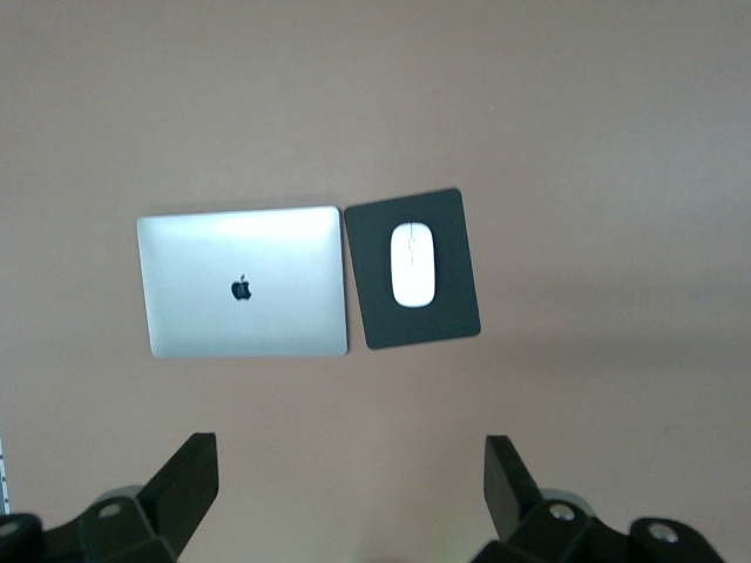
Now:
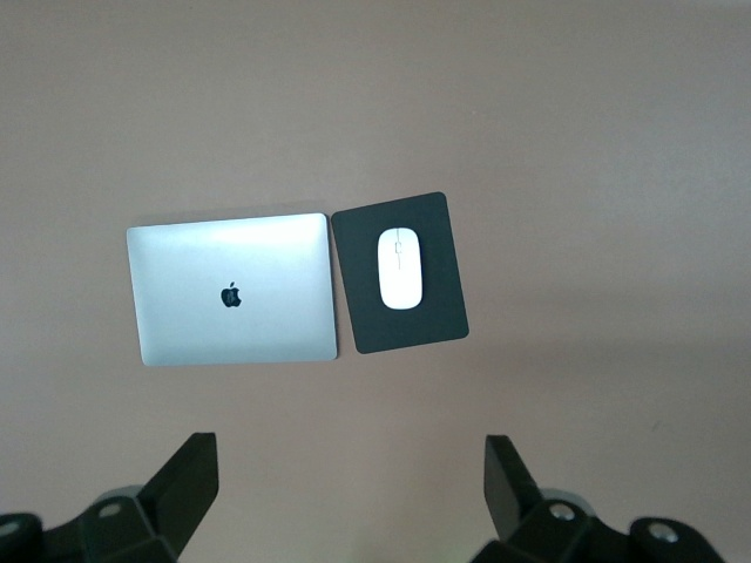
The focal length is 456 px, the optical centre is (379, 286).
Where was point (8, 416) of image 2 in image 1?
[18, 404]
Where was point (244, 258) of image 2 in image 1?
[255, 251]
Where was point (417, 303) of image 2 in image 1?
[429, 300]
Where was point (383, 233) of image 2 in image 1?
[396, 229]
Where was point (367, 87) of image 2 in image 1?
[384, 79]
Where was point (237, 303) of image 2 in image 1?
[247, 296]
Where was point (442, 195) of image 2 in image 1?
[458, 191]
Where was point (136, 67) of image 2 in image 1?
[148, 54]
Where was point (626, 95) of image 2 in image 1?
[648, 92]
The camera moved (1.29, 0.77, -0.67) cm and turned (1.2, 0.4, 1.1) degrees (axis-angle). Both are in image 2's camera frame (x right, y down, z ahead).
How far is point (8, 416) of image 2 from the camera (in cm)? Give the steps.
In image 1: (18, 404)
Lens distortion: small
Without the rotation = (18, 404) rotated by (-1.2, -0.4, -1.1) degrees = (13, 422)
Parallax in y = 422 - 416 = 6 px, too small to triangulate
Depth by eye ≈ 73.3 cm
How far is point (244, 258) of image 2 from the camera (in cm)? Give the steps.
In image 1: (255, 251)
Lens distortion: small
Without the rotation = (255, 251) rotated by (-1.2, -0.4, -1.1) degrees = (251, 263)
Parallax in x = 251 - 244 = 7 px, too small to triangulate
Depth by eye ≈ 65.7 cm
